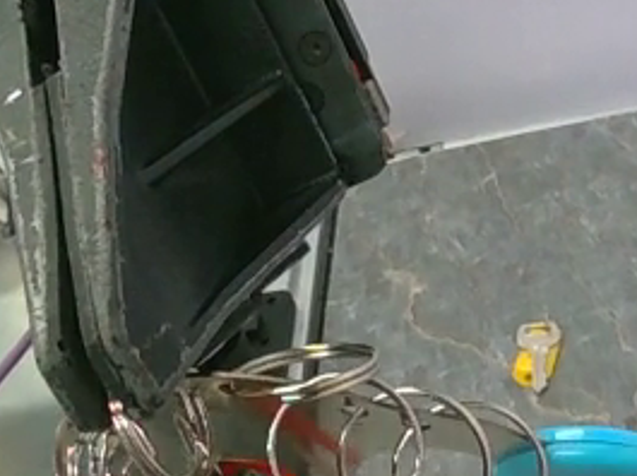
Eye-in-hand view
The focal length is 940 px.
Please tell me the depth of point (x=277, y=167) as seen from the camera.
18.0 cm

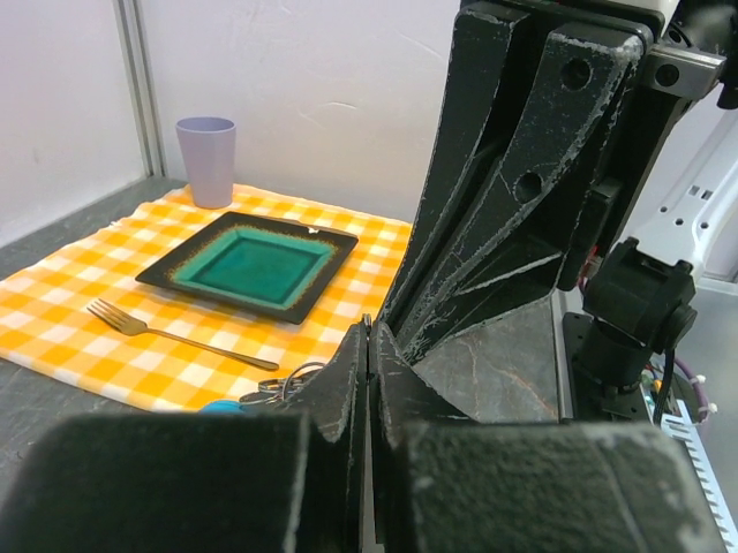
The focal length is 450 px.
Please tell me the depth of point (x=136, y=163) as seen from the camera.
81.9 cm

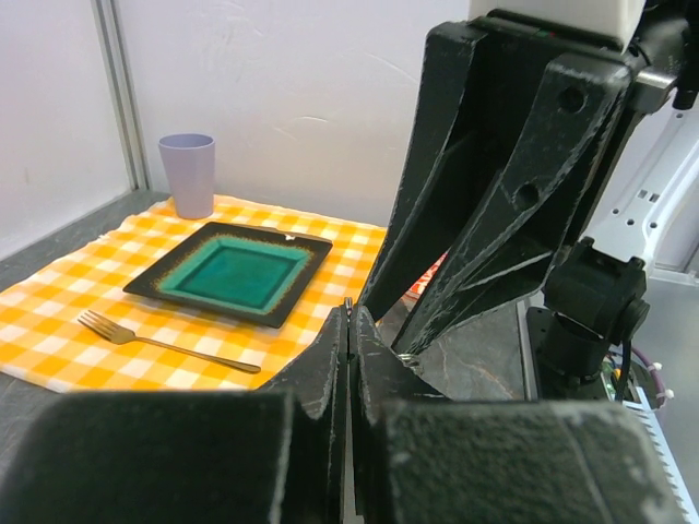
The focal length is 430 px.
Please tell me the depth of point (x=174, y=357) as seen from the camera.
45.4 cm

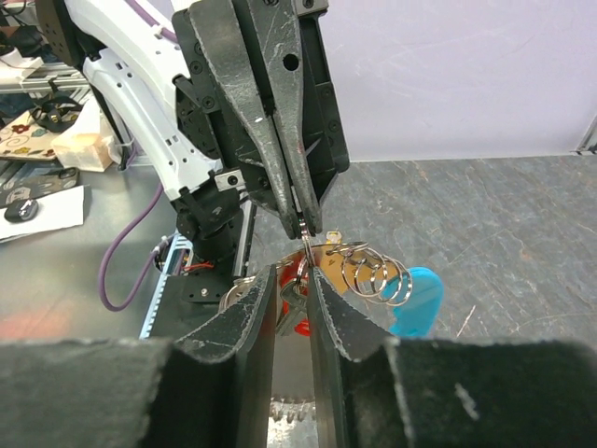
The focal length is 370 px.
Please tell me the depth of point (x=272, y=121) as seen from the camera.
15.9 cm

